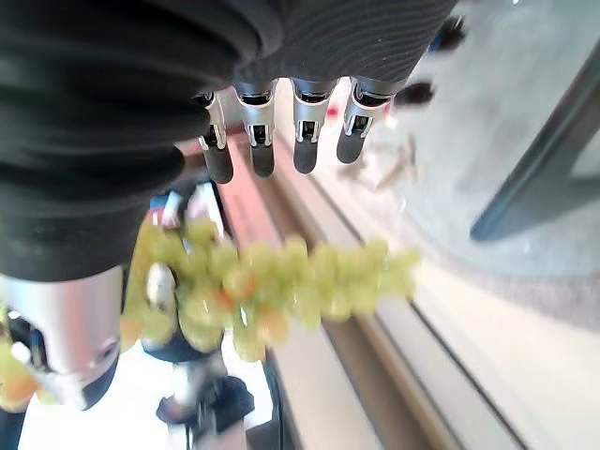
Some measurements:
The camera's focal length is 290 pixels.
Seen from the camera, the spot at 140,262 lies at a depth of 6.9 inches.
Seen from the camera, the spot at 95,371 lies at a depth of 4.6 inches.
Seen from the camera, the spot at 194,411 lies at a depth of 8.9 inches.
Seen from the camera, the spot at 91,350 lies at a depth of 4.3 inches.
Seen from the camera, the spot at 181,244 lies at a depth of 7.4 inches.
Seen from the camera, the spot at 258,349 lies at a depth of 7.1 inches.
